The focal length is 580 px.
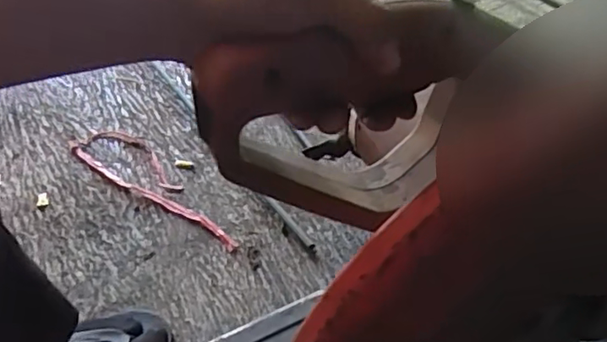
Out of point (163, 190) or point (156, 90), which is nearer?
point (163, 190)

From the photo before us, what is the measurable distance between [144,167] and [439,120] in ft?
2.179

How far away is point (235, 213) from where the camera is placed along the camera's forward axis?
858mm

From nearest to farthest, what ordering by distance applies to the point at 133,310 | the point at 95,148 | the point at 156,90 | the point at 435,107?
the point at 435,107 < the point at 133,310 < the point at 95,148 < the point at 156,90

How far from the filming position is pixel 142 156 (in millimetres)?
955

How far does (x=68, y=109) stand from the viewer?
3.444 ft

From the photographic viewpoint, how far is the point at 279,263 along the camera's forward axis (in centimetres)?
79.8

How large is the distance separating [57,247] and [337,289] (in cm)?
68.0

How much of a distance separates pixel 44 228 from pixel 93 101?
0.943ft

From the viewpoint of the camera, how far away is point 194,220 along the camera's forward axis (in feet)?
2.791

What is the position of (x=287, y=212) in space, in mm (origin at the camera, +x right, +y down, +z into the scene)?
(-22, 59, 840)

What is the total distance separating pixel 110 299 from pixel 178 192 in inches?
7.51

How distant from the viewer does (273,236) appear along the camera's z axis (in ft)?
2.714

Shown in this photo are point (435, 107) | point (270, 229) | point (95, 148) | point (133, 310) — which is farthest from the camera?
point (95, 148)

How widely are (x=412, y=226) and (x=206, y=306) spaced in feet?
1.825

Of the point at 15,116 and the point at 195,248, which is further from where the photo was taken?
the point at 15,116

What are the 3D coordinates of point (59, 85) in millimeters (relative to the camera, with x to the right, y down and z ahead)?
(-449, -158, 1078)

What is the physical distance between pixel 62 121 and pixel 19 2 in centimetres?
80.9

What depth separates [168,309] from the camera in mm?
757

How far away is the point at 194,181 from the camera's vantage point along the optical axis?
91.0 centimetres

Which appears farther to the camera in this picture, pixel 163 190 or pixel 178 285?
pixel 163 190

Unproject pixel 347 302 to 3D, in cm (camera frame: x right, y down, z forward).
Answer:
(2.0, 6.0, 26.2)

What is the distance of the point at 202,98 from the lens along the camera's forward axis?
0.272m
